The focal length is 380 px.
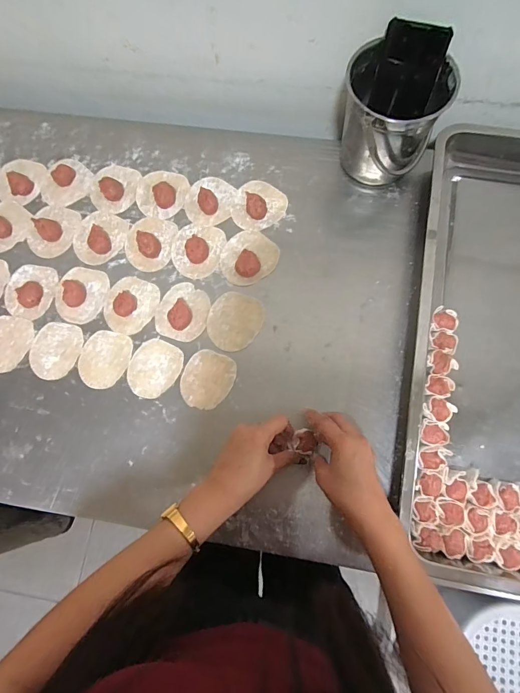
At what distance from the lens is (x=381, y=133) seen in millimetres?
483

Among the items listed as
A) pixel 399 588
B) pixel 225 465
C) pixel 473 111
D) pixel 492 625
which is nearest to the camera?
pixel 399 588

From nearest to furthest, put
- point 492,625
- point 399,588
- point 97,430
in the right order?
1. point 399,588
2. point 97,430
3. point 492,625

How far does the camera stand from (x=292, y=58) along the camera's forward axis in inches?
20.65

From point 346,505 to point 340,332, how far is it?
0.759 feet

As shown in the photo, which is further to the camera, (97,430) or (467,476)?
(97,430)

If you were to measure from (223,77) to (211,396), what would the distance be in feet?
1.564

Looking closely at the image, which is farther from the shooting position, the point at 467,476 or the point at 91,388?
the point at 91,388

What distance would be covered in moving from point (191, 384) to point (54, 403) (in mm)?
188

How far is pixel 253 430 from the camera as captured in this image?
426 mm

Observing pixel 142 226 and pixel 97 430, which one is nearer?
pixel 97 430

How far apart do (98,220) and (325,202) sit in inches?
13.64

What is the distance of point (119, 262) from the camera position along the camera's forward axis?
0.559 meters

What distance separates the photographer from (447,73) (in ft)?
1.547

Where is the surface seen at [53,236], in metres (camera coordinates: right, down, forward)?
(-0.311, -0.166, 0.568)

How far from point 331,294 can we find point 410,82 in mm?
290

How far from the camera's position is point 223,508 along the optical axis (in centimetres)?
38.9

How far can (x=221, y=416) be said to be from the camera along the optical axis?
0.497 m

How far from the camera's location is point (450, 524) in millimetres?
423

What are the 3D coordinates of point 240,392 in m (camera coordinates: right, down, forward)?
(-0.026, 0.061, 0.504)

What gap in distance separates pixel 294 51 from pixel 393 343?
421 mm

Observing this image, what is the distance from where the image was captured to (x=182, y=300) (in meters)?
0.529

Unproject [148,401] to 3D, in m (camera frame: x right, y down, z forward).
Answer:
(-0.149, 0.074, 0.505)
